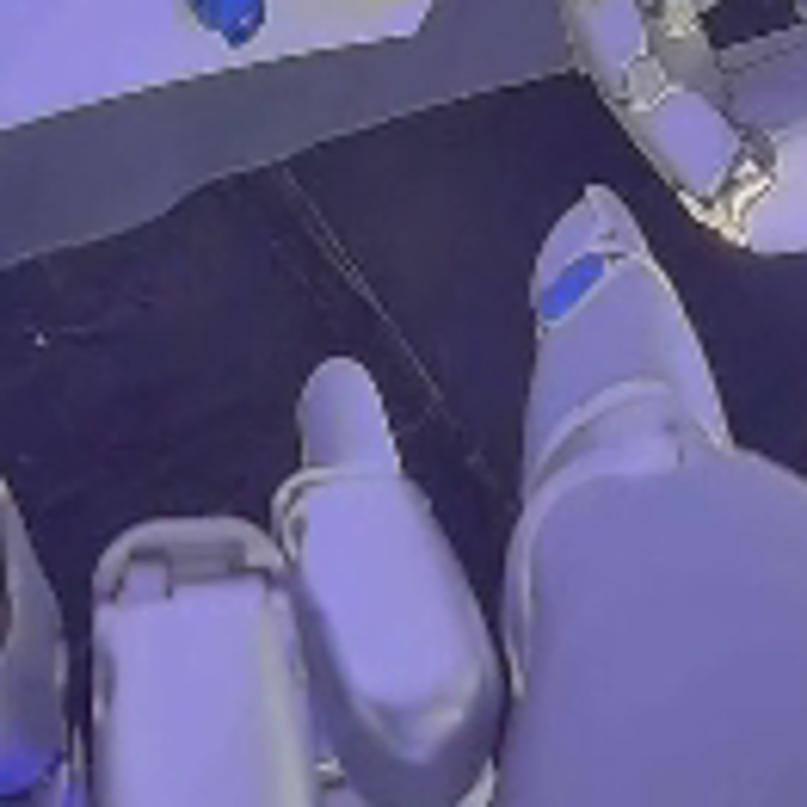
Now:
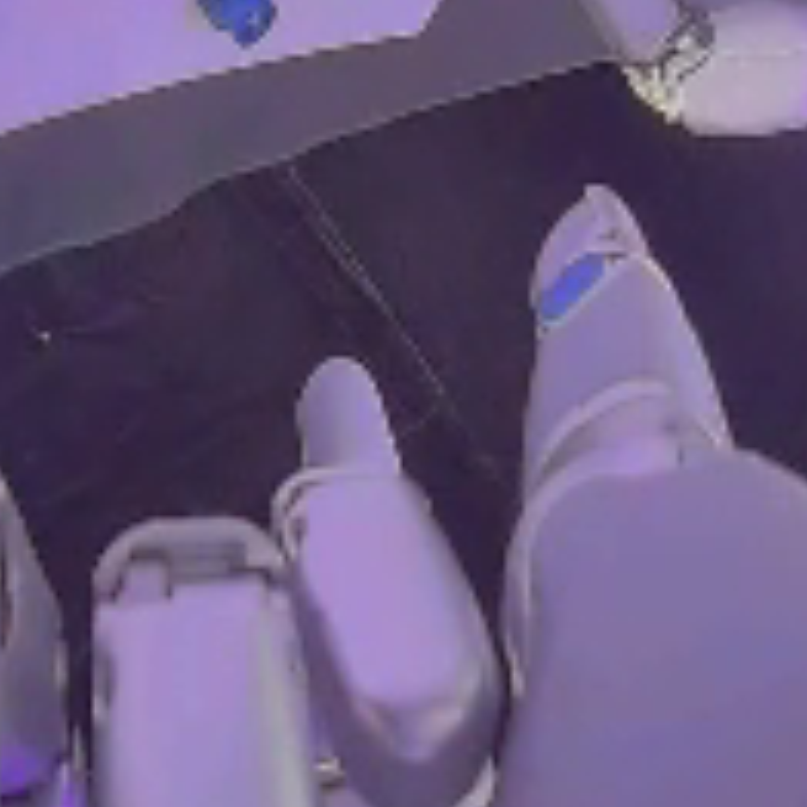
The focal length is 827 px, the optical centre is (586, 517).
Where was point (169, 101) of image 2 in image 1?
[161, 101]
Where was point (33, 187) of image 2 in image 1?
[24, 187]
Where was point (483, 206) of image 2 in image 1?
[479, 207]
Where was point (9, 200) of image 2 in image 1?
out of view
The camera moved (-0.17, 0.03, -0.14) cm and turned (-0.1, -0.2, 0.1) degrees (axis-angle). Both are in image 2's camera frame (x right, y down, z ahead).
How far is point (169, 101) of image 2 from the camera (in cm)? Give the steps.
Match in image 1: (161, 101)
Lens distortion: too large to triangulate
Estimated depth ≈ 26.6 cm
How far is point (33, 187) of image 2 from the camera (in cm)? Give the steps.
Match in image 1: (24, 187)
Lens distortion: too large to triangulate
Estimated depth ≈ 23.4 cm
